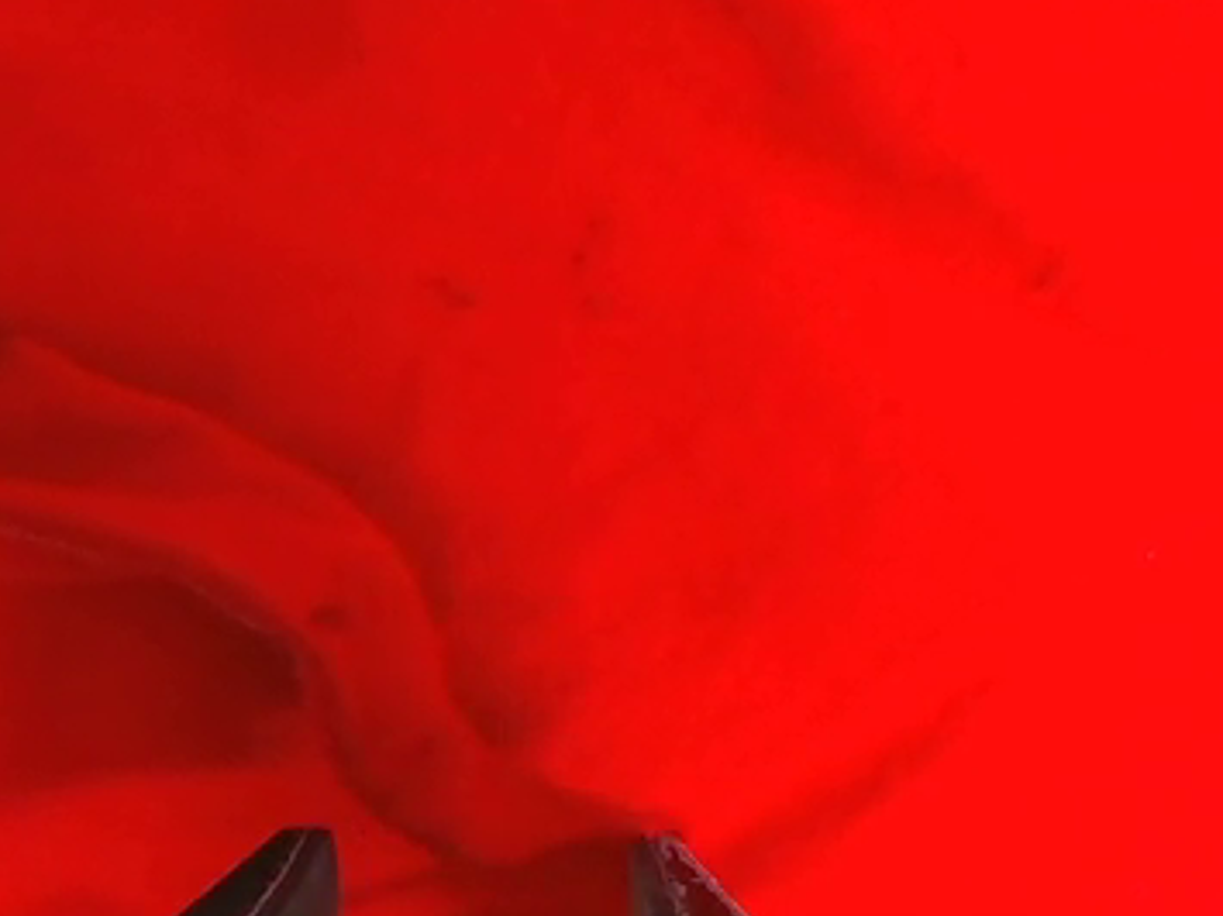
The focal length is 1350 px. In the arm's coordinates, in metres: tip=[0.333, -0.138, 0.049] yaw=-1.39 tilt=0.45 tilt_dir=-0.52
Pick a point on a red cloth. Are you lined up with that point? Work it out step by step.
Red cloth: pixel (893, 349)
Going straight down, the gripper lands at: (419, 720)
Gap right in the image ≈ 0.067 m
Gap up in the image ≈ 0.042 m
Image right, in the arm's axes = (cos(yaw), sin(yaw)) = (cos(-1.39), sin(-1.39)) = (0.180, -0.984)
Image up, in the arm's axes = (-sin(yaw), cos(yaw)) = (0.984, 0.180)
Move = gap right × image right + gap up × image up = 0.067 × (0.180, -0.984) + 0.042 × (0.984, 0.180) = (0.053, -0.058) m
New position = tip + move = (0.333, -0.138) + (0.053, -0.058) = (0.386, -0.196) m
Length of the move = √(0.053² + (-0.058)²) = 0.079 m
Lined up (within 0.02 m)? 0.079 ≥ 0.02, so no
